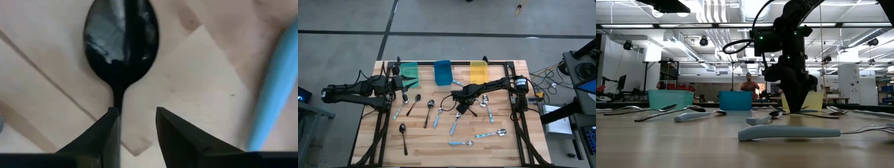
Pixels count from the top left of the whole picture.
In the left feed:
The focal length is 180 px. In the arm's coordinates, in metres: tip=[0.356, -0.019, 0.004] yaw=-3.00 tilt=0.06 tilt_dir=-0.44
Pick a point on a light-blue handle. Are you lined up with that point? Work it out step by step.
Light-blue handle: pixel (276, 82)
Going straight down, the gripper lands at: (141, 110)
Gap right in the image ≈ 0.077 m
Gap up in the image ≈ 0.022 m
Image right, in the arm's axes = (cos(yaw), sin(yaw)) = (cos(-3.00), sin(-3.00)) = (-0.990, -0.141)
Image up, in the arm's axes = (-sin(yaw), cos(yaw)) = (0.141, -0.990)
Move = gap right · image right + gap up · image up = 0.077 · (-0.990, -0.141) + 0.022 · (0.141, -0.990) = (-0.073, -0.033) m
Target = tip + move = (0.356, -0.019) + (-0.073, -0.033) = (0.283, -0.052) m
Distance to move = √((-0.073)² + (-0.033)²) = 0.080 m
Lined up (within 0.02 m)? 0.080 ≥ 0.02, so no
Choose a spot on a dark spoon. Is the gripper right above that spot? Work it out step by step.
Dark spoon: pixel (121, 29)
Going straight down, the gripper lands at: (141, 110)
Gap right in the image ≈ -0.013 m
Gap up in the image ≈ 0.050 m
Image right, in the arm's axes = (cos(yaw), sin(yaw)) = (cos(-3.00), sin(-3.00)) = (-0.990, -0.141)
Image up, in the arm's axes = (-sin(yaw), cos(yaw)) = (0.141, -0.990)
Move = gap right · image right + gap up · image up = -0.013 · (-0.990, -0.141) + 0.050 · (0.141, -0.990) = (0.020, -0.048) m
Target = tip + move = (0.356, -0.019) + (0.020, -0.048) = (0.376, -0.067) m
Distance to move = √(0.020² + (-0.048)²) = 0.052 m
Lined up (within 0.02 m)? 0.052 ≥ 0.02, so no
